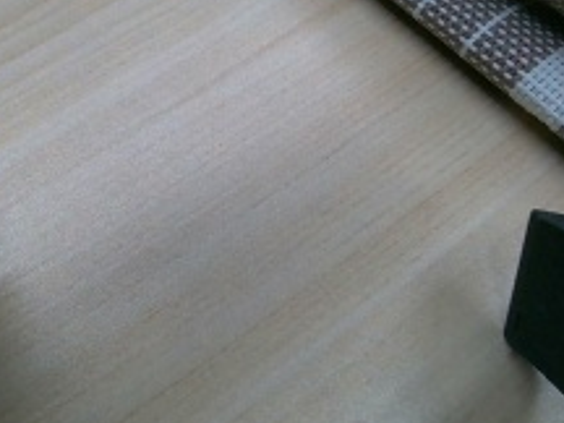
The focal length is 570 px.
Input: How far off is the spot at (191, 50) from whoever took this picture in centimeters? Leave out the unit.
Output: 12.1
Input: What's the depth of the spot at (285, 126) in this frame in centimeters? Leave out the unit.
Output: 11.6
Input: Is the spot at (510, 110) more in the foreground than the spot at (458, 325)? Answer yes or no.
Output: no
